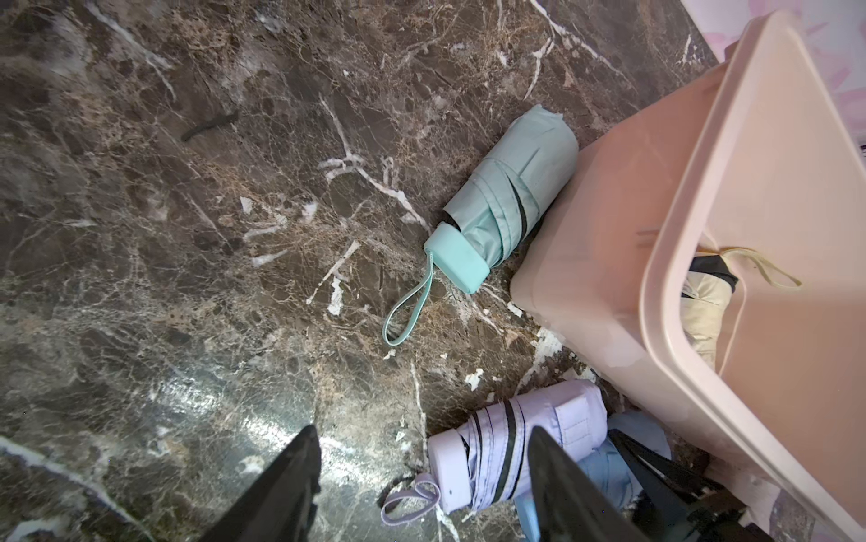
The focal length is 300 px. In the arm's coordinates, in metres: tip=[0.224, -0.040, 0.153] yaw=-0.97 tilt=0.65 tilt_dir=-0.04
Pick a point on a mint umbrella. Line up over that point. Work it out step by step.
Mint umbrella: pixel (511, 188)
Going straight down, the gripper lands at: (344, 350)
Error right in the picture ~ 0.119 m
Error up in the picture ~ 0.115 m
Picture right, in the arm's axes = (cos(yaw), sin(yaw)) = (cos(-0.97), sin(-0.97)) = (0.565, -0.825)
Picture up, in the arm's axes = (-sin(yaw), cos(yaw)) = (0.825, 0.565)
Move = error right * picture right + error up * picture up = 0.119 * (0.565, -0.825) + 0.115 * (0.825, 0.565) = (0.162, -0.033) m
Target = tip + move = (0.224, -0.040) + (0.162, -0.033) = (0.386, -0.073) m
Distance to move = sqrt(0.162**2 + (-0.033)**2) = 0.165 m
Already lined up (within 0.02 m)? 0.165 >= 0.02, so no
